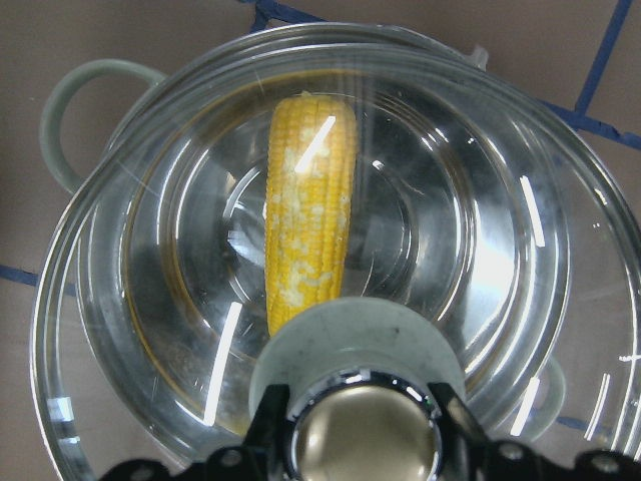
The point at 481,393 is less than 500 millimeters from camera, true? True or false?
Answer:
True
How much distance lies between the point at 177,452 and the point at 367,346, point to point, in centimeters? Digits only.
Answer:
14.6
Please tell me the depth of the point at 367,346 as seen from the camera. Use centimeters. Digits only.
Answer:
14.5
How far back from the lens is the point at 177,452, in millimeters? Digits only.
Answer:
234
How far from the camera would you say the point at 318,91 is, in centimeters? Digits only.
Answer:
23.2
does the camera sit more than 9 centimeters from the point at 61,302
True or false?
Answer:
True
